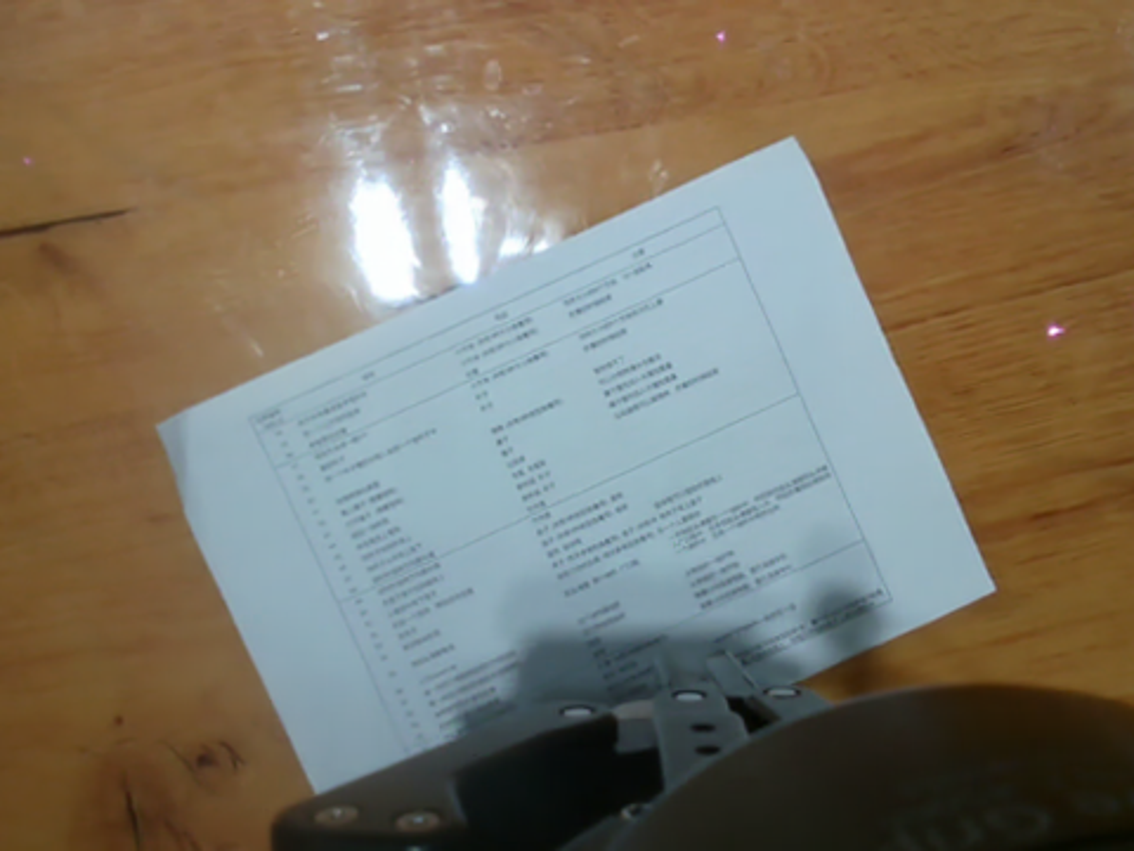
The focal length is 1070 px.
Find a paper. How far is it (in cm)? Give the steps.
Pixel: (596, 469)
Edge pixels: (252, 651), (895, 363)
Apparent span = sqrt((895 - 252)^2 + (651 - 363)^2) = 705 px
Real span: about 29.9 cm
Depth = focal length * real span / apparent span = 1070 * 29.9 / 705 = 45.4 cm
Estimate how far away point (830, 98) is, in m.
0.45
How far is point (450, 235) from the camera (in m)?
0.45
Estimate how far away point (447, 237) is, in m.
0.45
